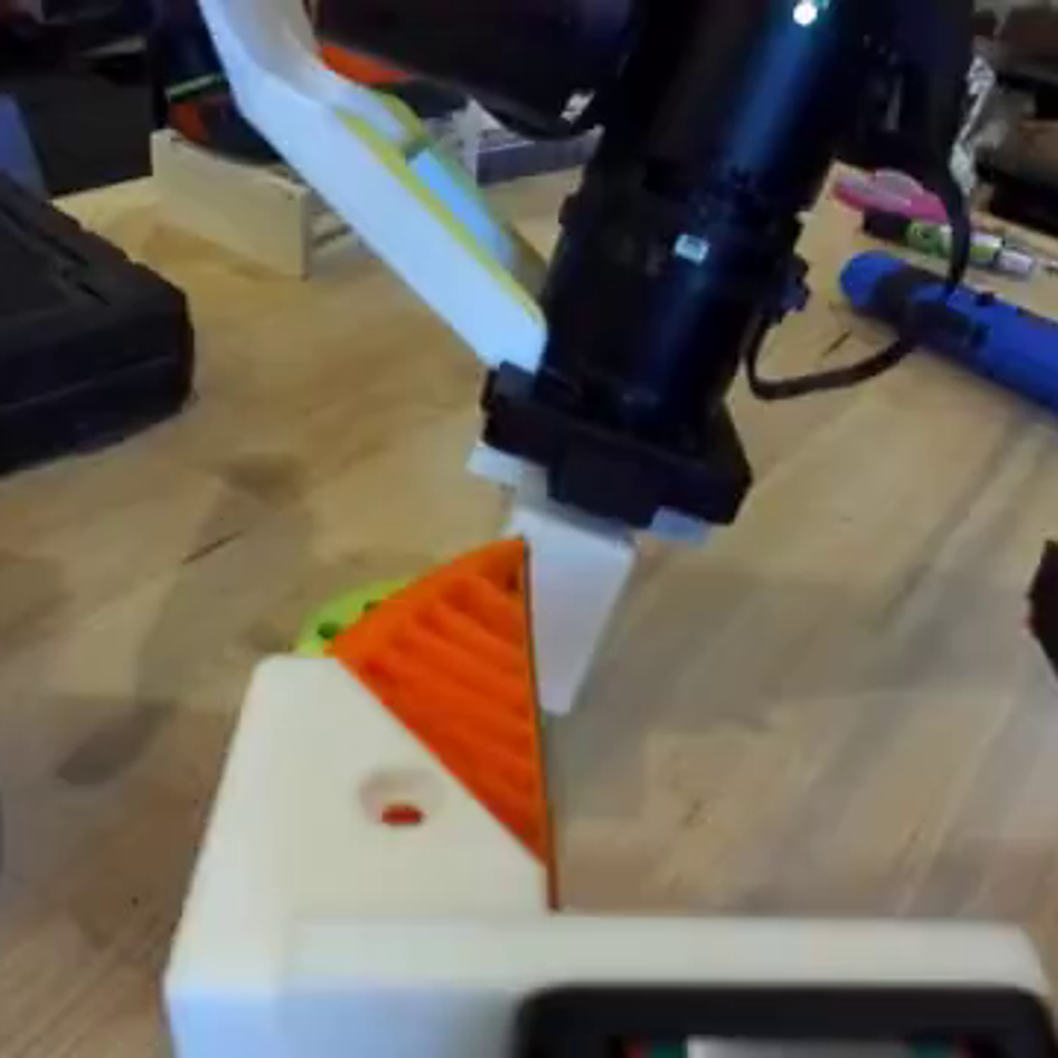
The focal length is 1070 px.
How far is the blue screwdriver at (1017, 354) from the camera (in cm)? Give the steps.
True size: about 4.1 cm
Edges: (1003, 384), (1036, 319)
Size in pixels = sqrt((1036 - 1003)^2 + (384 - 319)^2) = 73 px
Distance = focal length * true size / size in pixels = 1070 * 4.1 / 73 = 60.1 cm
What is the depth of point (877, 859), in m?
0.352
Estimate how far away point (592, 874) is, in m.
0.331
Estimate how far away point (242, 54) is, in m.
0.237
